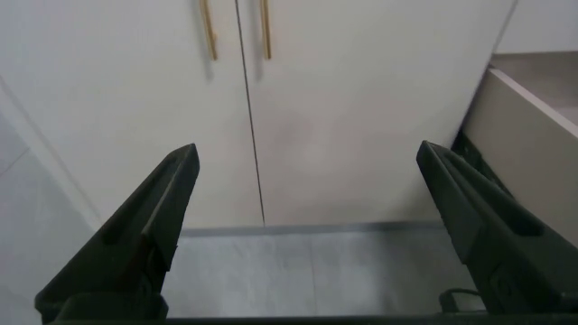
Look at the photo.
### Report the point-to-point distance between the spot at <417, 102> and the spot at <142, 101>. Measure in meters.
0.499

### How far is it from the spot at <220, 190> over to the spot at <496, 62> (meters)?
0.602

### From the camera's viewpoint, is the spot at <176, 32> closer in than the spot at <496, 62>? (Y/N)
Y.

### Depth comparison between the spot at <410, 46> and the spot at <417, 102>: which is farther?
spot at <417, 102>

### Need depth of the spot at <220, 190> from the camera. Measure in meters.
0.687

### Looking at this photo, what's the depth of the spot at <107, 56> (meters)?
0.456

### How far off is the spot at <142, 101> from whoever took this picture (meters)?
0.513

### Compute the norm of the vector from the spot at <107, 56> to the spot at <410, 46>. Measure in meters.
0.483

